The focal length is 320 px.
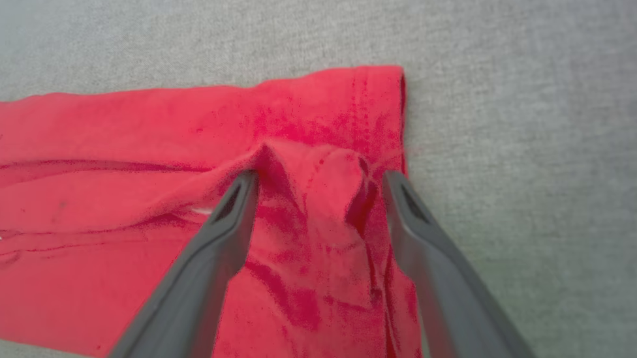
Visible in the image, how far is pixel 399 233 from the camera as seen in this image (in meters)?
0.084

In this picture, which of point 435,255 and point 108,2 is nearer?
point 435,255

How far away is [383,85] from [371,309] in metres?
0.079

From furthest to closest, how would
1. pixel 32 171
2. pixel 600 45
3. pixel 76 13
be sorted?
pixel 76 13, pixel 32 171, pixel 600 45

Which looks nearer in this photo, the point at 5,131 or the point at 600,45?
the point at 600,45

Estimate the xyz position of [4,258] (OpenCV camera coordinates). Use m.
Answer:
(-0.185, 0.047, 0.180)

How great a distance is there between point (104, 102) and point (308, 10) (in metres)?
0.121

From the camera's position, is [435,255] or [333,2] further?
[333,2]

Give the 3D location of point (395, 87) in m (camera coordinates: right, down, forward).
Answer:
(0.028, -0.034, 0.116)

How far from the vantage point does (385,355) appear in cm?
10.4

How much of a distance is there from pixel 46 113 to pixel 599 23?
0.902 feet

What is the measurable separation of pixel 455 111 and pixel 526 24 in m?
0.042

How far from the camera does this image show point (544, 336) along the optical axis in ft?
0.312

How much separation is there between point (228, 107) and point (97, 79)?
0.117 meters

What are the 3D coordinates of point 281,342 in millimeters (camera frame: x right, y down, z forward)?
(-13, 59, 117)

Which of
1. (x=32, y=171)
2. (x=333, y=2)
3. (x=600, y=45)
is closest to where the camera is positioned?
(x=600, y=45)

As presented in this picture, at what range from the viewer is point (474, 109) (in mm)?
114

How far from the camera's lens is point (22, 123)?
18.8cm

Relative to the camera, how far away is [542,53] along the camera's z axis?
11.0cm

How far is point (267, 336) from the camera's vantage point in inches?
4.70

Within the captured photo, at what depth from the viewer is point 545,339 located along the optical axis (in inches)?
3.73

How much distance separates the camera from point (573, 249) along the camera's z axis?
3.81 inches

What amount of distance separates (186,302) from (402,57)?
11.4cm
